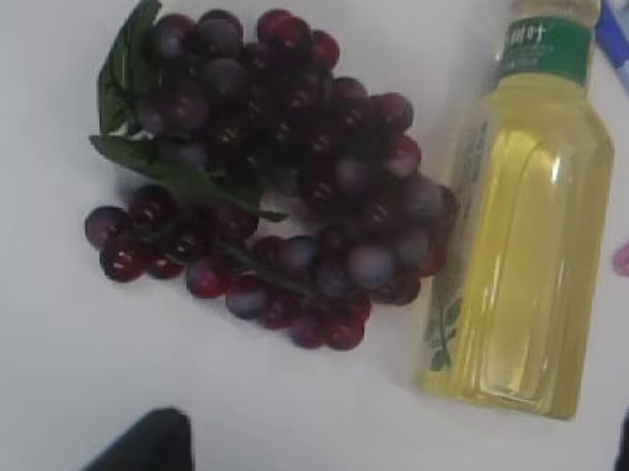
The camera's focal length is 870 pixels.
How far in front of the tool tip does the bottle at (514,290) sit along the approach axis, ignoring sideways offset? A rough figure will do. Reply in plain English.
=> Only counting the approach direction, the bottle at (514,290) is forward of the fingertip plane by 22 cm.
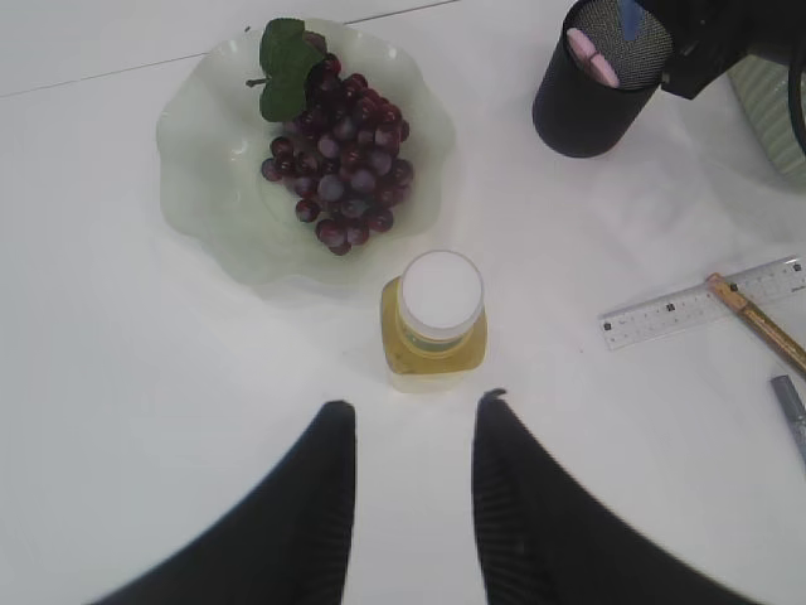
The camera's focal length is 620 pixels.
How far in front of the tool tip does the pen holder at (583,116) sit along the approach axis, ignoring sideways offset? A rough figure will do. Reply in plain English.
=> Only counting the approach direction, the pen holder at (583,116) is forward of the fingertip plane by 37 cm.
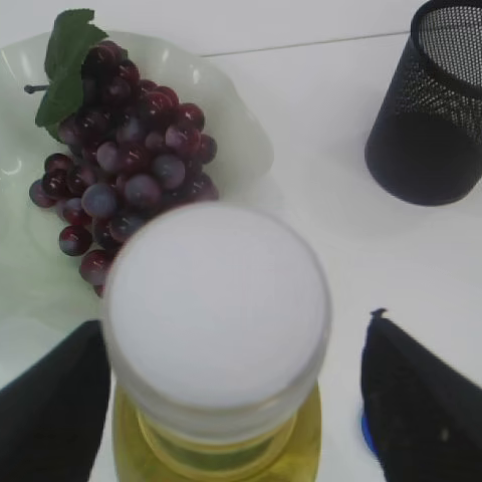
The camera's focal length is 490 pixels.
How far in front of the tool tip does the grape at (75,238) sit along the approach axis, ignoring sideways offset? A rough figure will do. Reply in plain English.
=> Only counting the approach direction, the grape at (75,238) is forward of the fingertip plane by 16 cm.
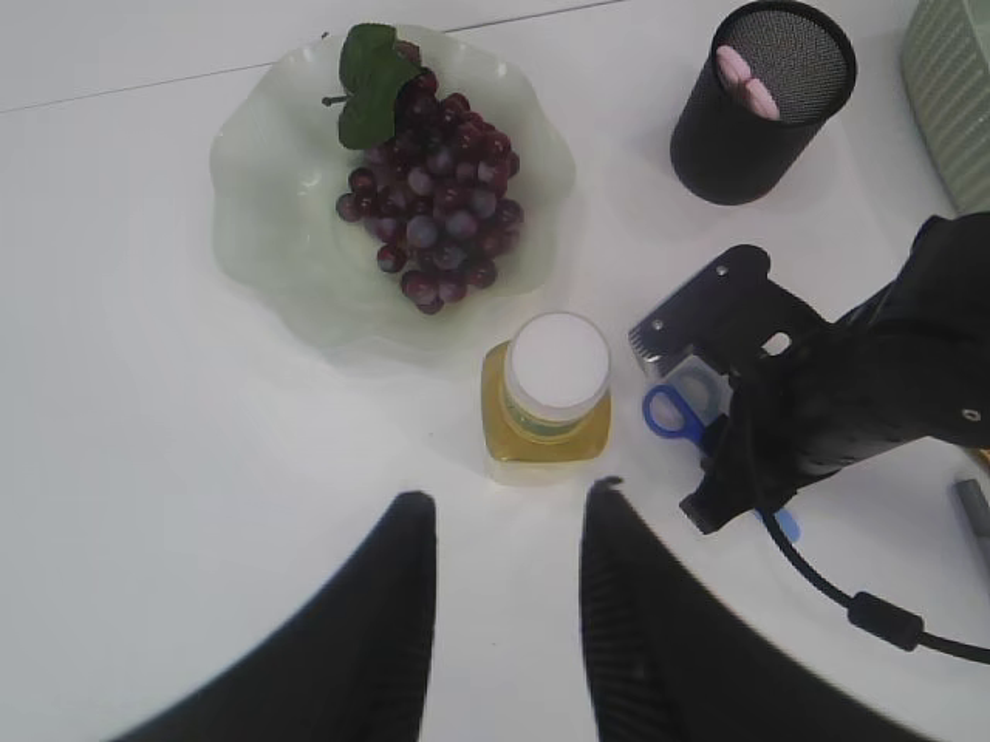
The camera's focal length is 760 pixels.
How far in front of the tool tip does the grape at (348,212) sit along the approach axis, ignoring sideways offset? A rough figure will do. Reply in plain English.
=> Only counting the approach direction, the grape at (348,212) is forward of the fingertip plane by 39 cm.
